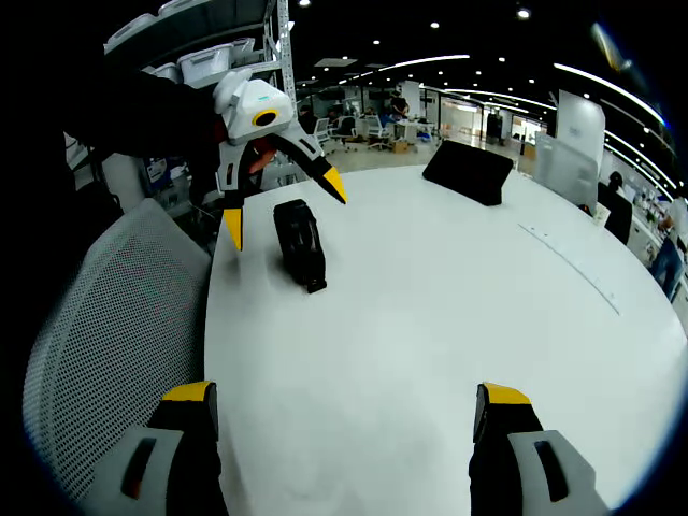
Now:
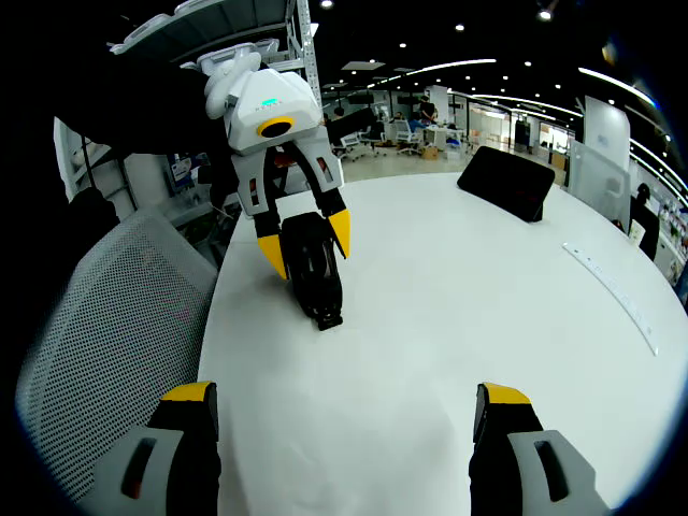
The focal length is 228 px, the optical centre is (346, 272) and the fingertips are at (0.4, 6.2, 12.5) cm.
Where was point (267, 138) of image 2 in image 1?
[260, 126]
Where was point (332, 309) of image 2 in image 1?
[318, 280]
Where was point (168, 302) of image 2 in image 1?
[168, 290]
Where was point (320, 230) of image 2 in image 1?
[306, 212]
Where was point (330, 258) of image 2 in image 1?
[315, 235]
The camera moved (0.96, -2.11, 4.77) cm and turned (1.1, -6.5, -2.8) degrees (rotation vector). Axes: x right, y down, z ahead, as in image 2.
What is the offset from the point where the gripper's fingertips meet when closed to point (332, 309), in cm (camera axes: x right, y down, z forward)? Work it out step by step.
Same point in image 1: (318, 280)
Lens distortion: small
Corrected for the turn = (318, 280) rotated by (-1.1, 6.5, 2.8) degrees = (344, 284)
Parallax in y = 284 − 309 = -25 px
Pixels from centre = 284 − 272 = 12 px
Depth = (focal length × move down − pixels from centre × move ahead) ÷ parallax = (228 × (-2.11) − 12 × 4.77) ÷ (-25) = (-481.08 − 57.24) ÷ (-25) = -538.32 ÷ (-25) = 21.5 cm
Right of the camera = (x − centre x) × depth ÷ focal length = (332 − 346) × 21.5 ÷ 228 = -1.3 cm
Down from the camera = (y − centre y) × depth ÷ focal length = (309 − 272) × 21.5 ÷ 228 = 3.5 cm
Offset = (right, down, depth) − fingertips = (-1.3, 3.5, 21.5) − (0.4, 6.2, 12.5) = (-1.7, -2.7, 9.0) cm
If I closed now, would that point be between the fingertips? no
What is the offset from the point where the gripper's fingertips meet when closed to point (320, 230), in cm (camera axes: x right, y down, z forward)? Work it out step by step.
Same point in image 1: (306, 212)
Lens distortion: too large to triangulate
Depth by eye ≈ 20.3 cm
Right of the camera = (x − centre x) × depth ÷ focal length = (320 − 346) × 20.3 ÷ 228 = -2.3 cm
Down from the camera = (y − centre y) × depth ÷ focal length = (230 − 272) × 20.3 ÷ 228 = -3.7 cm
Offset = (right, down, depth) − fingertips = (-2.3, -3.7, 20.3) − (0.4, 6.2, 12.5) = (-2.7, -9.9, 7.8) cm
If I closed now, would that point be between the fingertips? no
